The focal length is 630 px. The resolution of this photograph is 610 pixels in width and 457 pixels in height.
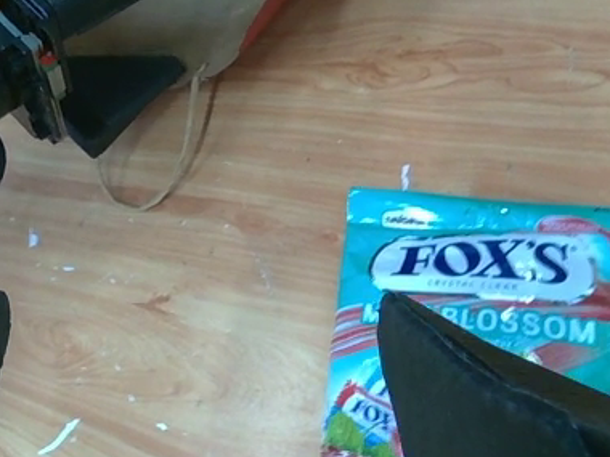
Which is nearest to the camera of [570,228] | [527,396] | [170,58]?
[527,396]

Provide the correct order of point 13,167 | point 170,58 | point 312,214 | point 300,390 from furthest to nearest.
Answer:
point 13,167 → point 170,58 → point 312,214 → point 300,390

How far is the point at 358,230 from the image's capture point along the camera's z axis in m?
0.335

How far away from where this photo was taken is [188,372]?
34.7cm

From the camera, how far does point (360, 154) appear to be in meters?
0.355

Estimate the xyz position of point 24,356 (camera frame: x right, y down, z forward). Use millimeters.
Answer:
(-182, 84, 385)

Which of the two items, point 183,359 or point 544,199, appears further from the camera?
point 183,359

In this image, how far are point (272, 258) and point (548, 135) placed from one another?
0.504 feet

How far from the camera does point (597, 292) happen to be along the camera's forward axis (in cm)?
27.7

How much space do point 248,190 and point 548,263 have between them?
0.167 m

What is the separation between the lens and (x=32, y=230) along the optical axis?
1.364 ft

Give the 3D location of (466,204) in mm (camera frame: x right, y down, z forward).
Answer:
(78, -12, 322)

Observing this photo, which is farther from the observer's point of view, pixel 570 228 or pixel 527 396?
pixel 570 228

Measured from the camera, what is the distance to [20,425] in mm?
370

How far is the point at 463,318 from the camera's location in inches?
11.28

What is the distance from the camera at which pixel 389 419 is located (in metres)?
0.284

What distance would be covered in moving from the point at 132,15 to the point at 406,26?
7.72 inches

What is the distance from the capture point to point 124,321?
1.213ft

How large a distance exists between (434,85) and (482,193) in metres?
0.068

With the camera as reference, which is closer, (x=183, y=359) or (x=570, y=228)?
(x=570, y=228)

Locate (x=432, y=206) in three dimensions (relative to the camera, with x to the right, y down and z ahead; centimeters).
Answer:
(6.3, -1.1, 32.7)

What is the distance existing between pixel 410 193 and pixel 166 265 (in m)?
0.149

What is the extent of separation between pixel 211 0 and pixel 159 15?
0.040m
